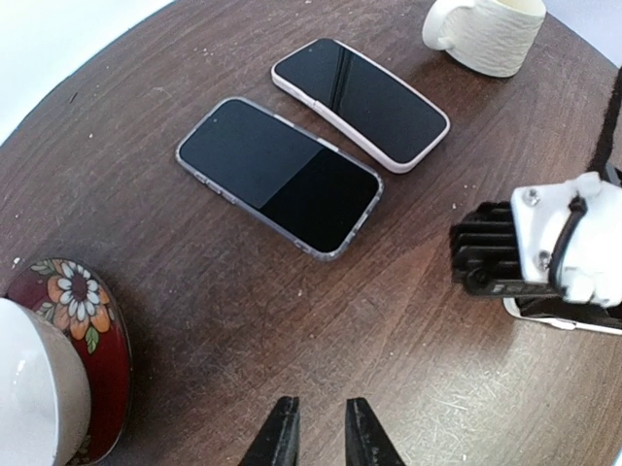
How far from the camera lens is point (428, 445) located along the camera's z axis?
0.18m

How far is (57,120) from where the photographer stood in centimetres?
26.0

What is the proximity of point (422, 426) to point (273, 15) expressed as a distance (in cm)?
41.1

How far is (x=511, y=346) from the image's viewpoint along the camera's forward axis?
0.20 metres

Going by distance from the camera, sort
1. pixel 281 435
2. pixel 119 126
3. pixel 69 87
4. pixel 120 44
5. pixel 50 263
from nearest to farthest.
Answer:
pixel 281 435, pixel 50 263, pixel 119 126, pixel 69 87, pixel 120 44

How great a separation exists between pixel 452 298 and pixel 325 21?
304 mm

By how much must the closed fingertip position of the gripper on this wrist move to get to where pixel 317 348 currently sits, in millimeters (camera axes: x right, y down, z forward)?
(-3, 13, 106)

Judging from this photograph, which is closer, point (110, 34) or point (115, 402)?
point (115, 402)

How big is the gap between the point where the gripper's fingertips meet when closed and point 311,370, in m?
0.10

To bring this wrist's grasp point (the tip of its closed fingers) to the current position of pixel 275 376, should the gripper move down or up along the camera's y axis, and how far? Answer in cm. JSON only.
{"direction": "down", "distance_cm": 3.1}

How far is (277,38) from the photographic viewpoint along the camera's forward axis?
289 millimetres

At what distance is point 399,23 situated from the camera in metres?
0.30

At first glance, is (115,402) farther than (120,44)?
No

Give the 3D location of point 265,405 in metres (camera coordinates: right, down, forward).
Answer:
(-0.034, 0.102, 0.186)

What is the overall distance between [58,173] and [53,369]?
0.682 ft

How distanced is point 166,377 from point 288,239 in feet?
0.41

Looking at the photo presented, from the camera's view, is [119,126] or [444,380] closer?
[444,380]

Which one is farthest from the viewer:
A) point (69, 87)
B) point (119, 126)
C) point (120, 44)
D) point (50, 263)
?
point (120, 44)

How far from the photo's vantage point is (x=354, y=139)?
0.789ft

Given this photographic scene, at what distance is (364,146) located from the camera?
236 millimetres

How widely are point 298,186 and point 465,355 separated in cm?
16.2

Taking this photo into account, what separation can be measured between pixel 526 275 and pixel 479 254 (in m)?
0.02

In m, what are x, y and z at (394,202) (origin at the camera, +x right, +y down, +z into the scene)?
(0.054, -0.029, 0.231)

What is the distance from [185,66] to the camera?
277 mm

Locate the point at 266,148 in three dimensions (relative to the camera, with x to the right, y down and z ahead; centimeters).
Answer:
(-3.9, -7.0, 23.2)

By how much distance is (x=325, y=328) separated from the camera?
0.20 meters

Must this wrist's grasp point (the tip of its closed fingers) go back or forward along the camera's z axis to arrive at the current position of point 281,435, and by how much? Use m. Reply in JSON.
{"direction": "back", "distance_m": 0.024}
